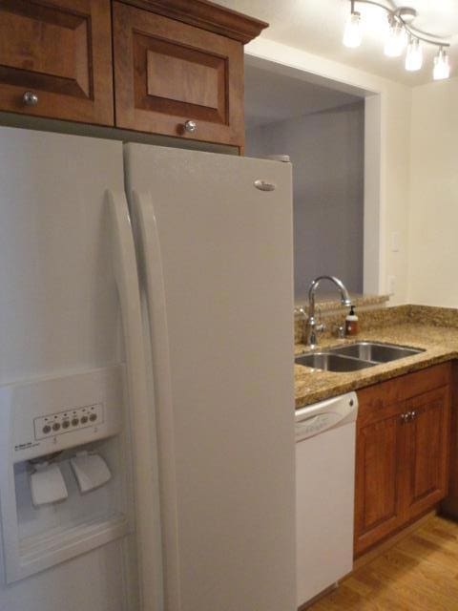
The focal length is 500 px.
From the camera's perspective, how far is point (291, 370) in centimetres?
139

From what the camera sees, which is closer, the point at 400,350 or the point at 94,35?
the point at 94,35

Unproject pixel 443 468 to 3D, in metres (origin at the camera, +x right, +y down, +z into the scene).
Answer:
(1.06, 0.80, 2.45)

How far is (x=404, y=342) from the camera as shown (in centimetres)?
256

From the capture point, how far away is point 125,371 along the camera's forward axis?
1.02 metres

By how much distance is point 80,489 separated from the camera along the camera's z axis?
3.31 feet

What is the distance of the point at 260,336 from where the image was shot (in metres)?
1.29

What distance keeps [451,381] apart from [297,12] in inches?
70.7

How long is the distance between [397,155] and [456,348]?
1.25m

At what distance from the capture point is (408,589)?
2045 mm

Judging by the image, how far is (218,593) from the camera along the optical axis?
1257 millimetres

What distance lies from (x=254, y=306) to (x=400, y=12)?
4.84 feet

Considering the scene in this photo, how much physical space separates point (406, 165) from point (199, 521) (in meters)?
2.58

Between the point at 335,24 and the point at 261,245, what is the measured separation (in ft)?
4.42

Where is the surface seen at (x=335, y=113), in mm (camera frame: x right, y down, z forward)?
(764, -1381, 3568)

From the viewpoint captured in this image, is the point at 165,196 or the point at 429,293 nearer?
the point at 165,196

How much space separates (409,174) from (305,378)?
1.77m

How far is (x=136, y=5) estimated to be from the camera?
3.73 ft

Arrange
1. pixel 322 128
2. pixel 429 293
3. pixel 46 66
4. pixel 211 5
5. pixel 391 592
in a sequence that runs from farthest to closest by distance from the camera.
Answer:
1. pixel 322 128
2. pixel 429 293
3. pixel 391 592
4. pixel 211 5
5. pixel 46 66

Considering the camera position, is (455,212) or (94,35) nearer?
(94,35)

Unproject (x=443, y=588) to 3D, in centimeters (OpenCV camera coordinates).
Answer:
(88, 116, 204)

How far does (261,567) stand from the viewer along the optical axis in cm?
136

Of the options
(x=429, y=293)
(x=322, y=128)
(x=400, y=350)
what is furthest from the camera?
(x=322, y=128)
